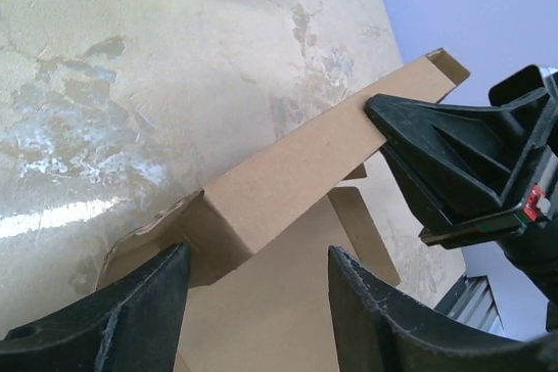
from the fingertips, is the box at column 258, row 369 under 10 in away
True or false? true
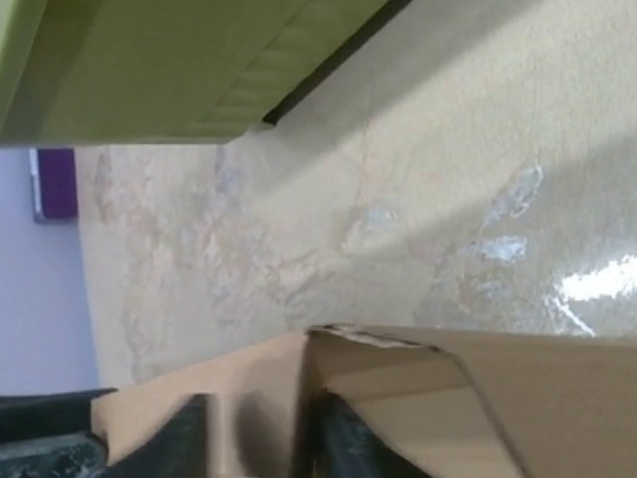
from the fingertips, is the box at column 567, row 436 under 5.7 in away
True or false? true
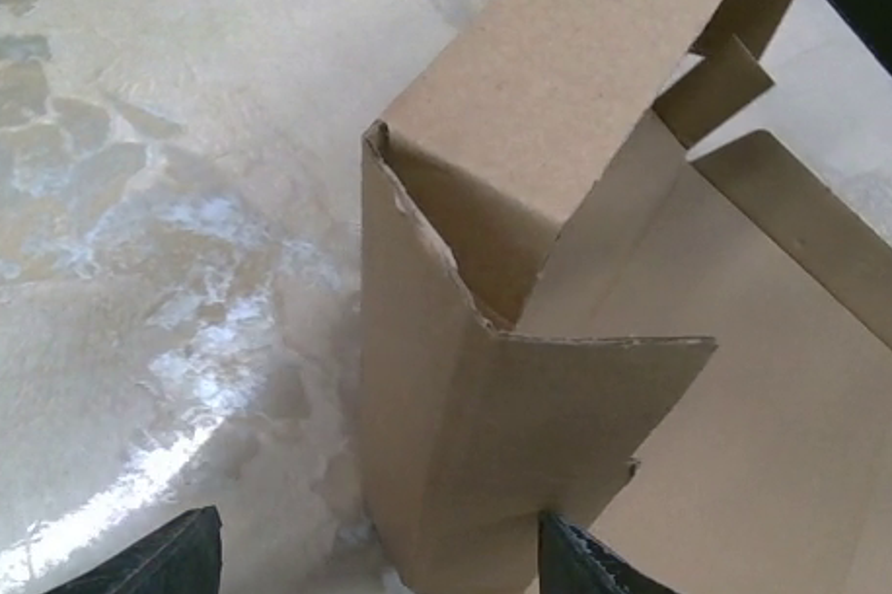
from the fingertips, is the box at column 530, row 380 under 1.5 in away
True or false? false
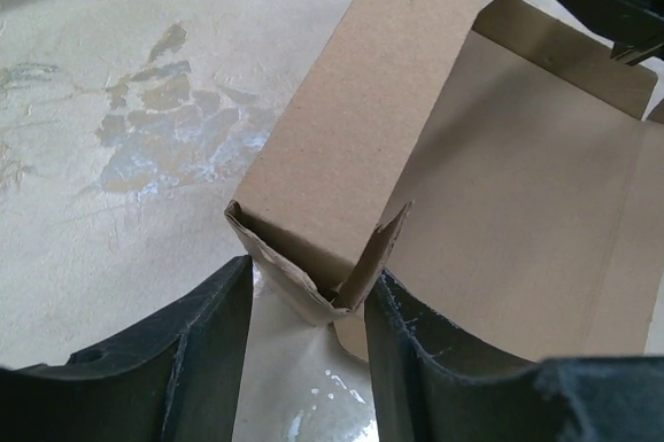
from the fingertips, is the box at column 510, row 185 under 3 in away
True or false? false
